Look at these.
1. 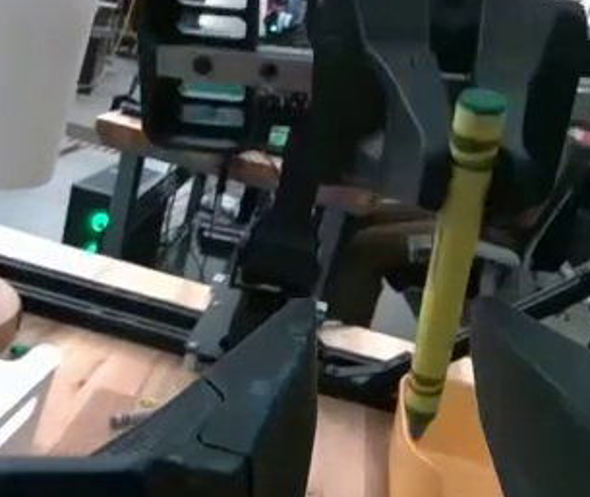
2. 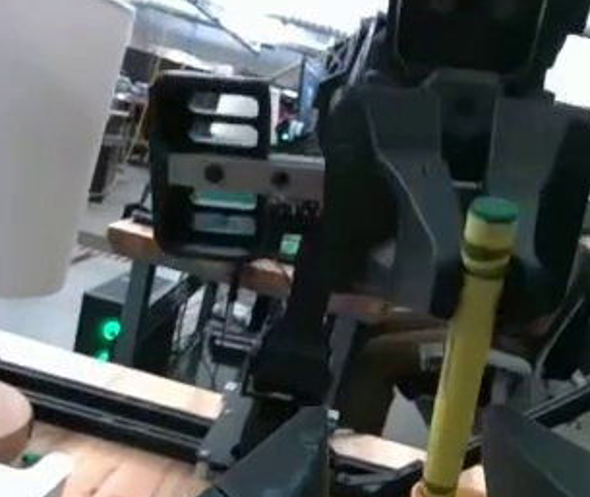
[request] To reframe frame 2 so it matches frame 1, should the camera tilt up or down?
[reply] down
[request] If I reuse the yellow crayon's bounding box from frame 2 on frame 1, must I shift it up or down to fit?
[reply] up
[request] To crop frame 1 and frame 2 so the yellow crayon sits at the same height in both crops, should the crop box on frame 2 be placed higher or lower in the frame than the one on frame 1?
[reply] lower
